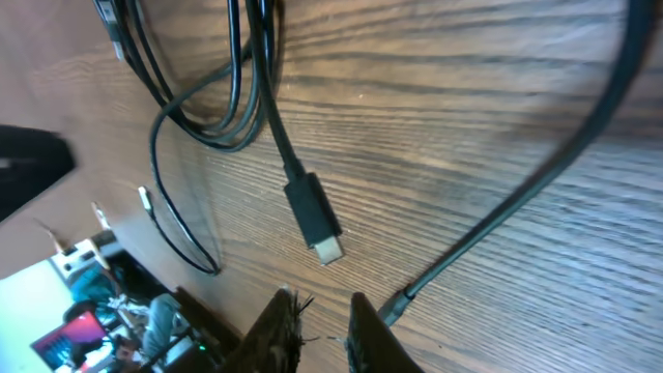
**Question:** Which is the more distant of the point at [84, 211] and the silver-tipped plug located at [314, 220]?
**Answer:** the point at [84, 211]

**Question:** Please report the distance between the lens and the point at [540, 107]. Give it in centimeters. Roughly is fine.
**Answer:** 9 centimeters

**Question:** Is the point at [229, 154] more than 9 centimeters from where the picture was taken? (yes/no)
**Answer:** yes

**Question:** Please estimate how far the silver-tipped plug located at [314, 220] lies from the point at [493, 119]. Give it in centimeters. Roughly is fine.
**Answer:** 6 centimeters

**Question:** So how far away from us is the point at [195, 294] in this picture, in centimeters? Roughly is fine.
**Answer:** 50 centimeters

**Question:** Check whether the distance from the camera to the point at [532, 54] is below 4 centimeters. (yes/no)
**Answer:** no

